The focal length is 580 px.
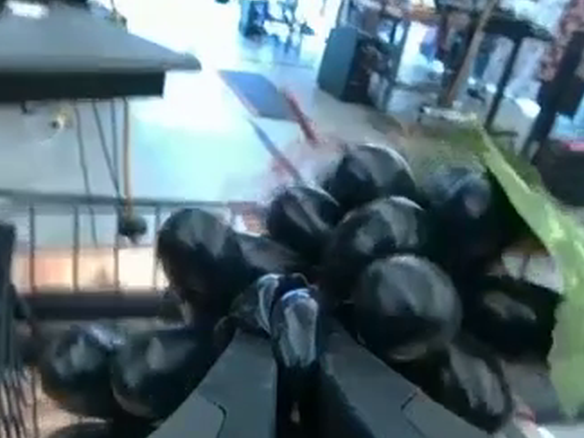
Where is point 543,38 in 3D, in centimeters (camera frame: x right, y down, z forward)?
(168.1, -121.4, 413.3)

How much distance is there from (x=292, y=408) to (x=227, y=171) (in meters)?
3.028

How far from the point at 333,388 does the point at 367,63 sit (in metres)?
4.878

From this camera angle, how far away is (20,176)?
249.4 centimetres

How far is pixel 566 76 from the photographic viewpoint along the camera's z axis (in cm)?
406.8

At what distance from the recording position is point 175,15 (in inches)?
198.63

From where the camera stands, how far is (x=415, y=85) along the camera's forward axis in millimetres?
4736

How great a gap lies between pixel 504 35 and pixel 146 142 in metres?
2.569

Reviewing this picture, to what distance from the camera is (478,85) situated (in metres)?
4.612

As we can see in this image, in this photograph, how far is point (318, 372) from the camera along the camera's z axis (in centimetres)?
8.7

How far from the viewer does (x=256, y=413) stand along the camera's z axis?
0.068 m

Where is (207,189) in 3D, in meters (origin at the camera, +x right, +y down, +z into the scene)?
(-0.416, -0.142, 2.816)

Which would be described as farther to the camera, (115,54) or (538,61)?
(538,61)

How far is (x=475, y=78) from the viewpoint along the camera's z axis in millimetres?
4607

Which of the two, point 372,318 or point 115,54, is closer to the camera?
point 372,318

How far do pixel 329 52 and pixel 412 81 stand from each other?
28.44 inches

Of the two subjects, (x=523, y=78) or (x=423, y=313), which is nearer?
(x=423, y=313)

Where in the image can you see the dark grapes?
[378,275]
